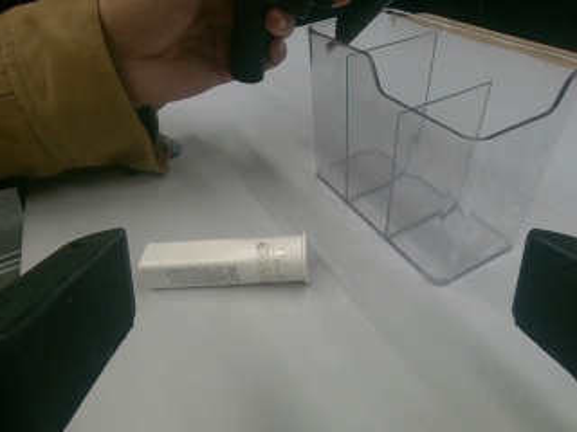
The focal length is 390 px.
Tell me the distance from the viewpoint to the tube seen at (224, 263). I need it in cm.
20.0 cm
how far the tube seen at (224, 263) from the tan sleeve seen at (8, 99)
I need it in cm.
17.6 cm
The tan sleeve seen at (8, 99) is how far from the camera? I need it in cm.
23.8 cm
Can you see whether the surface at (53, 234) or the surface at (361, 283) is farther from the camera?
the surface at (53, 234)
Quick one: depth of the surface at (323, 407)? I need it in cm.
16.0 cm
